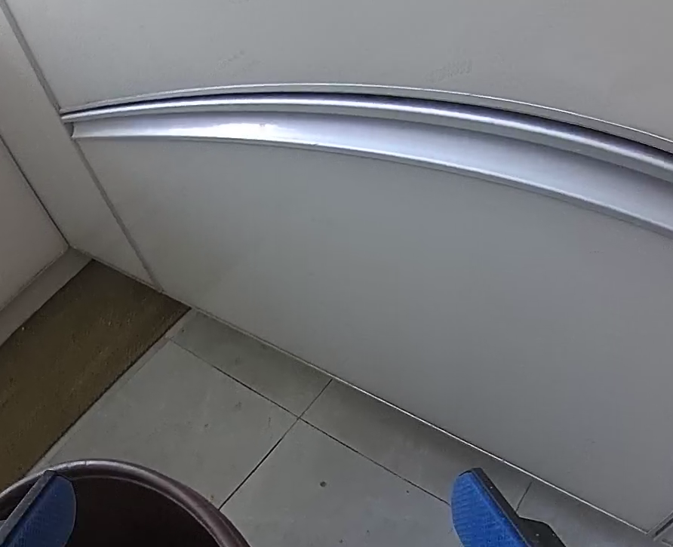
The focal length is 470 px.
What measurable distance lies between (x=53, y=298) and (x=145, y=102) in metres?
0.745

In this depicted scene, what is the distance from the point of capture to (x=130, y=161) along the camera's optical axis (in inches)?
18.04

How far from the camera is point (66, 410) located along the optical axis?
0.655 metres

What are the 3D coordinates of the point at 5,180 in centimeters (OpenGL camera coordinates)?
(-64.4, 21.5, -74.7)

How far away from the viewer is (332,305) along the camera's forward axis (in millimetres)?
402

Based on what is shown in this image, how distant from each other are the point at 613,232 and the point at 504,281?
80 mm

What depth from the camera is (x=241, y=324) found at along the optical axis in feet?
1.876

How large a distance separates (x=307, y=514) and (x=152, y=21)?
1.641 ft

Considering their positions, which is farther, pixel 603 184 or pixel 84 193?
pixel 84 193

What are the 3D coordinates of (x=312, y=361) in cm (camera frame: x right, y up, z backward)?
(-2.6, -9.7, -50.9)

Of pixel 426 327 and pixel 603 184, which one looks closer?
pixel 603 184

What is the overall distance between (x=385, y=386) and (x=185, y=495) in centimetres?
26.2

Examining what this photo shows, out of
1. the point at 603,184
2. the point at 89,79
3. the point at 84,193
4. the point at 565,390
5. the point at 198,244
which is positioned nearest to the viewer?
the point at 603,184

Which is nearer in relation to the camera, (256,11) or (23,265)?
(256,11)

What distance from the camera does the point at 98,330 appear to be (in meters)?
0.789

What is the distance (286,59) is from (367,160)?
0.248ft

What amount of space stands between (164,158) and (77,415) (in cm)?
48.5

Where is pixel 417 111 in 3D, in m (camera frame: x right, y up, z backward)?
(0.041, 0.080, -0.218)

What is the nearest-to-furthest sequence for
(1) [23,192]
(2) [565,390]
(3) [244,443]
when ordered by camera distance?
(2) [565,390] → (3) [244,443] → (1) [23,192]

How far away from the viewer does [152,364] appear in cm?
69.4

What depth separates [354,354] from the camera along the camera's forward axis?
0.437 metres

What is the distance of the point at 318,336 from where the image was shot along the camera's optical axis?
0.459 metres

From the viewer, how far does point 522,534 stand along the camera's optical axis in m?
0.076
